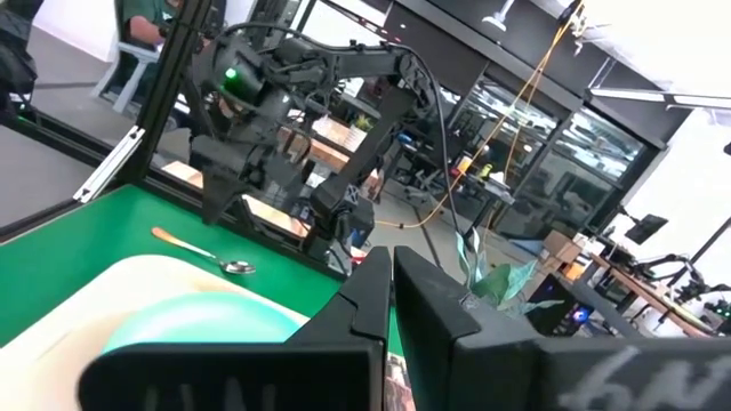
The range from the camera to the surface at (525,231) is 495.6cm.
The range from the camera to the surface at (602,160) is 469.5cm.
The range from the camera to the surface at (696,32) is 333.7cm.
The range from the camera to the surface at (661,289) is 304.3cm.
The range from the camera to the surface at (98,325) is 38.8cm.
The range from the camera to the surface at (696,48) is 352.8cm.
